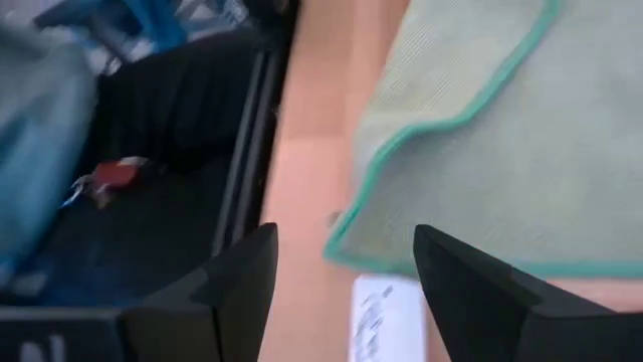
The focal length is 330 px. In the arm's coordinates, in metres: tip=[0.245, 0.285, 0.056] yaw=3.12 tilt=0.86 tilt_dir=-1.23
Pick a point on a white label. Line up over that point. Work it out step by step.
White label: pixel (385, 314)
Where the gripper would land: (392, 269)
Gap right in the picture ≈ -0.006 m
Gap up in the picture ≈ -0.021 m
Picture right, in the arm's axes = (cos(yaw), sin(yaw)) = (cos(3.12), sin(3.12)) = (-1.000, 0.022)
Picture up, in the arm's axes = (-sin(yaw), cos(yaw)) = (-0.022, -1.000)
Move = gap right * picture right + gap up * picture up = -0.006 * (-1.000, 0.022) + (-0.021) * (-0.022, -1.000) = (0.006, 0.021) m
Target = tip + move = (0.245, 0.285) + (0.006, 0.021) = (0.251, 0.306) m
Length of the move = sqrt(0.006^2 + 0.021^2) = 0.022 m
Lined up before moving (within 0.02 m)? 0.022 >= 0.02, so no
